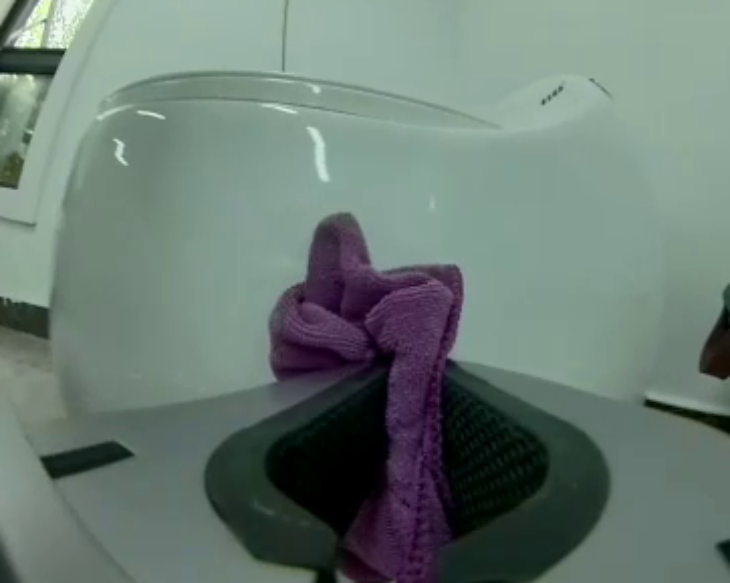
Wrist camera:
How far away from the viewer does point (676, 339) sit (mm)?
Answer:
376 millimetres.
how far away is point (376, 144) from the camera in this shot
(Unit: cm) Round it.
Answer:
14 centimetres.
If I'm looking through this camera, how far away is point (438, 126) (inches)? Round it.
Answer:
6 inches.
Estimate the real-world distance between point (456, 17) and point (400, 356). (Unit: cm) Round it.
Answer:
155 centimetres.
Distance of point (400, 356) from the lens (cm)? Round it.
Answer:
10 centimetres.
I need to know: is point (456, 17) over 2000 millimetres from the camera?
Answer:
No.
